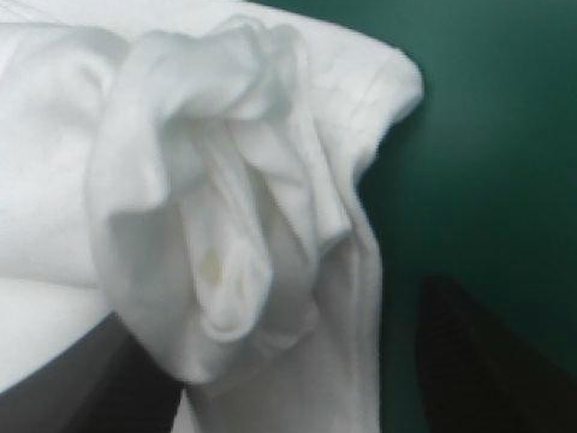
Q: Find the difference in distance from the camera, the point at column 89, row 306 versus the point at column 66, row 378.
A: 5.1 centimetres
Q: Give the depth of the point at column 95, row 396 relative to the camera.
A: 7.8 centimetres
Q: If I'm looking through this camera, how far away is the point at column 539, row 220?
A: 11.4 centimetres
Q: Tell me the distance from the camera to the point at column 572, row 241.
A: 11.3 centimetres
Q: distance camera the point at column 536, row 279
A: 11.8 centimetres
